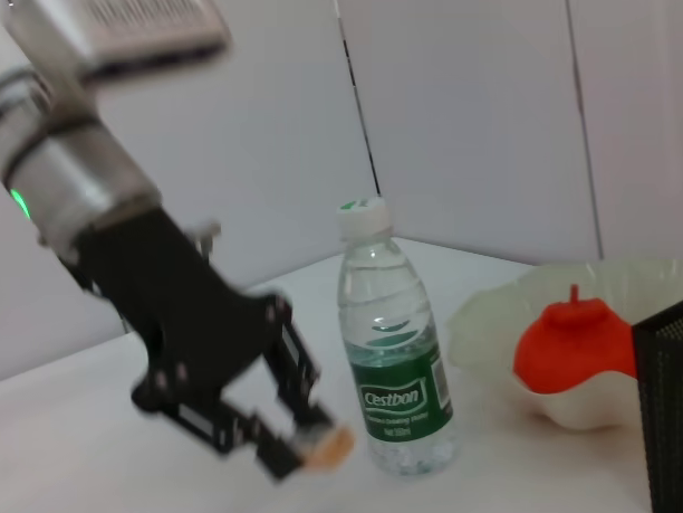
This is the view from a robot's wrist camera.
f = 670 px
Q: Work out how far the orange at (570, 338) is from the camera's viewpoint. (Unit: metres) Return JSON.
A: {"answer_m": 0.448}
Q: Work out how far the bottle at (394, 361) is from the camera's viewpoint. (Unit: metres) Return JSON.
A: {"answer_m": 0.415}
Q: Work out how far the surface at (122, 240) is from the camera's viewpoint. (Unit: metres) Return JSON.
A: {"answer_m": 0.303}
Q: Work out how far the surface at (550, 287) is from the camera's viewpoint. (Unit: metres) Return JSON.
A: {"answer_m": 0.574}
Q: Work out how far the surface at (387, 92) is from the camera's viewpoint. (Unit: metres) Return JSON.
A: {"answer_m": 0.927}
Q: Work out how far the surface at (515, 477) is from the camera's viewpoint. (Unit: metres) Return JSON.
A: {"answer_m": 0.413}
